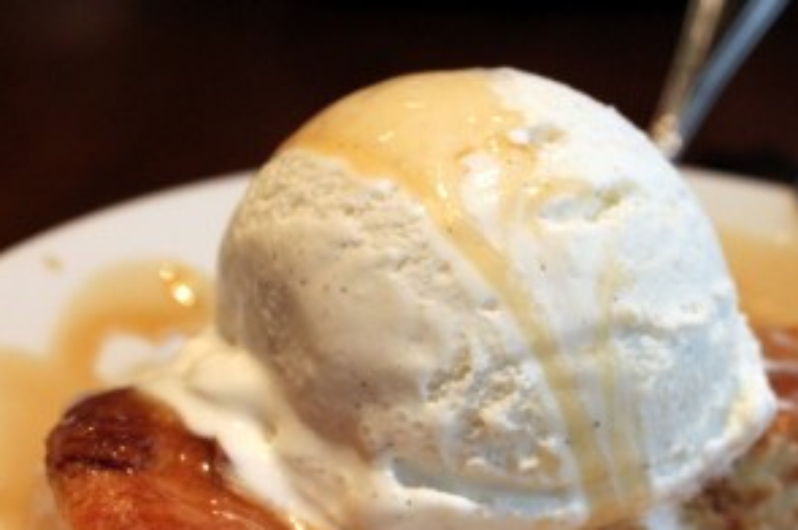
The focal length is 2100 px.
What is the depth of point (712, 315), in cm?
28.1
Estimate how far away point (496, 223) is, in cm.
26.1
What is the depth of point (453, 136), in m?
0.27
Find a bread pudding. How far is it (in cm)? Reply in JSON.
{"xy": [477, 469], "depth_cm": 26.4}
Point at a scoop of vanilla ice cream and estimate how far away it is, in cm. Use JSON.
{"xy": [488, 315], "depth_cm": 26.0}
